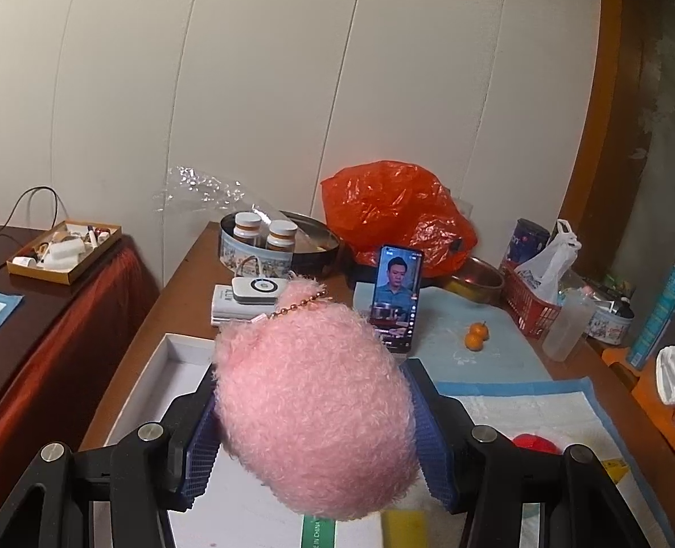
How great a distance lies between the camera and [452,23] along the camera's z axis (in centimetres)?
70.3

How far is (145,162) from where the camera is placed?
78.0 centimetres

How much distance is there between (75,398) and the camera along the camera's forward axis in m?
0.503

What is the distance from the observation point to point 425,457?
8.0 centimetres

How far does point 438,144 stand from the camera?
0.852 meters

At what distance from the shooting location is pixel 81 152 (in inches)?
28.80

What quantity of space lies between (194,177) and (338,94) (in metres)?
0.397

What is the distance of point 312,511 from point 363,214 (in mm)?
626

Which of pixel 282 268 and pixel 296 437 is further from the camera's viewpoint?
pixel 282 268

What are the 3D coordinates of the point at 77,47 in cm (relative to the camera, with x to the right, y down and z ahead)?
(-68.2, -61.9, 59.2)

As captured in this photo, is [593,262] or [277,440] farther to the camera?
[593,262]

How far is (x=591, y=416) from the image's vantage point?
47.7cm

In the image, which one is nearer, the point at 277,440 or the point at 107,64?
the point at 277,440

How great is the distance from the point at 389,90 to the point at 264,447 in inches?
34.25

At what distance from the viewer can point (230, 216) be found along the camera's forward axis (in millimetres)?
742

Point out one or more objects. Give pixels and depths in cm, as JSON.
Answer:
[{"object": "cluttered wooden table", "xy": [161, 308], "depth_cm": 50.0}, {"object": "shallow white box", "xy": [184, 359], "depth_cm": 42.2}, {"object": "pink plush toy", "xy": [313, 411], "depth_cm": 8.3}]

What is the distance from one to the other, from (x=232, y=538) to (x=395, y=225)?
1.955 ft

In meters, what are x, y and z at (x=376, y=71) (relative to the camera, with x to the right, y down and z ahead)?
(0.102, -0.494, 0.755)
